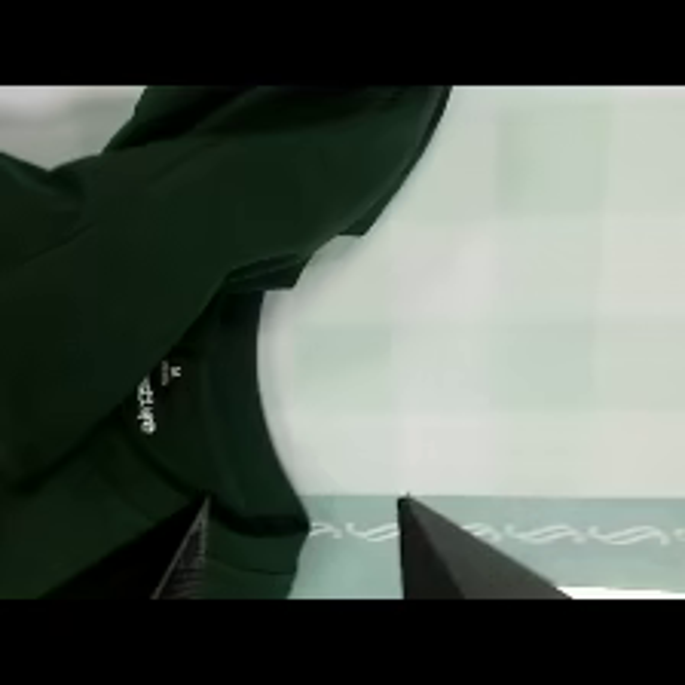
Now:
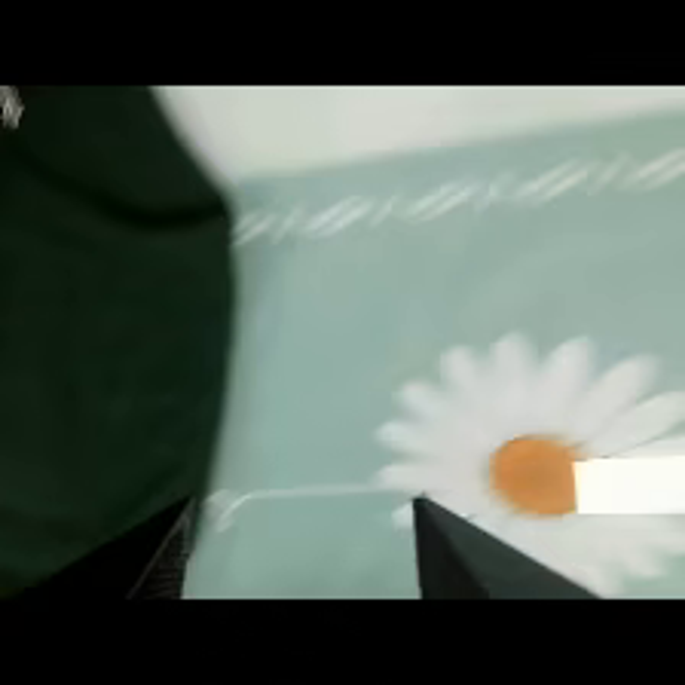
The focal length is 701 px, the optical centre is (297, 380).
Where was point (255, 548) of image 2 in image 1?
out of view
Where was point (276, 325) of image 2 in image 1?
[316, 581]
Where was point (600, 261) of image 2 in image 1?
[574, 568]
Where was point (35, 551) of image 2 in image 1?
out of view
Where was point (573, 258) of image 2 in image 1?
[554, 563]
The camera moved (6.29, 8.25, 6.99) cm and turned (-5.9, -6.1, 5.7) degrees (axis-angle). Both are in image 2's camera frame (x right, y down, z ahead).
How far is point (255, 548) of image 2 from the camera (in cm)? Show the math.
Match in image 1: out of view, so can't triangulate
Estimated depth ≈ 33.4 cm
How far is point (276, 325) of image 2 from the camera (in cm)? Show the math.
Match in image 1: (316, 581)
Lens distortion: small
Without the rotation = (316, 581) rotated by (5.9, 6.1, -5.7) degrees = (406, 500)
Disparity in y = 500 - 325 = 175 px
Pixels from centre = 500 - 380 = 120 px
Depth = (focal length × move down - pixels from centre × move ahead) / disparity = (701 × 8.25 - 120 × 6.99) / 175 = (5783.25 - 838.8) / 175 = 4944.45 / 175 = 28.3 cm
